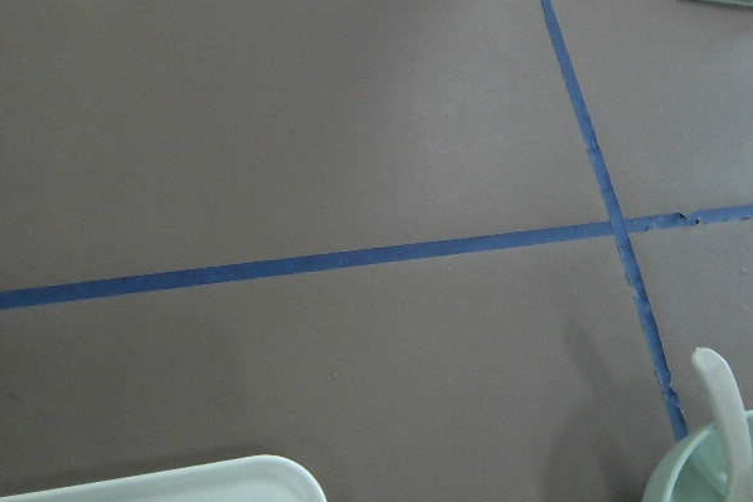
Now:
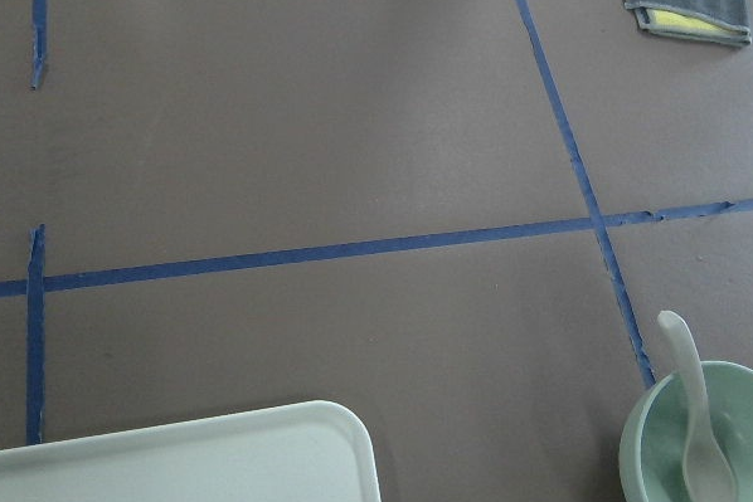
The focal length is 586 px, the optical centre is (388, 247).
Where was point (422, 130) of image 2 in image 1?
[407, 116]
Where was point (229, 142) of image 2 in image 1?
[171, 133]
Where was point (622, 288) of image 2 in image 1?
[647, 308]
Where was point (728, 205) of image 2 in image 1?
out of view
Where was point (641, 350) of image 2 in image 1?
[669, 385]
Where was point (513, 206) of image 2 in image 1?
[515, 209]
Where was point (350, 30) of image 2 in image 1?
out of view
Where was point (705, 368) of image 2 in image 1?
[750, 420]
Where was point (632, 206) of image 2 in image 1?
[662, 208]
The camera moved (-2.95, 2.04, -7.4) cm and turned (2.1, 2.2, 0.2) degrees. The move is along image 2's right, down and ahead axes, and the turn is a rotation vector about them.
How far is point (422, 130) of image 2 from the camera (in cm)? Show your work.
Match in image 1: (407, 116)
Lens distortion: small
Without the rotation = (407, 116) rotated by (-2.1, -2.2, -0.2) degrees = (384, 138)
Disparity in x = 384 − 422 = -38 px
Pixels from centre = 384 − 388 = -4 px
Depth = (focal length × move right − pixels from centre × move ahead) ÷ disparity = (586 × (-2.95) − (-4) × (-7.4)) ÷ (-38) = (-1728.7 − 29.6) ÷ (-38) = -1758.3 ÷ (-38) = 46.3 cm
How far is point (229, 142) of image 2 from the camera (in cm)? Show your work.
Match in image 1: (171, 133)
Lens distortion: small
Without the rotation = (171, 133) rotated by (-2.1, -2.2, -0.2) degrees = (146, 154)
Disparity in x = 146 − 229 = -83 px
Pixels from centre = 146 − 388 = -242 px
Depth = (focal length × move right − pixels from centre × move ahead) ÷ disparity = (586 × (-2.95) − (-242) × (-7.4)) ÷ (-83) = (-1728.7 − 1790.8) ÷ (-83) = -3519.5 ÷ (-83) = 42.4 cm
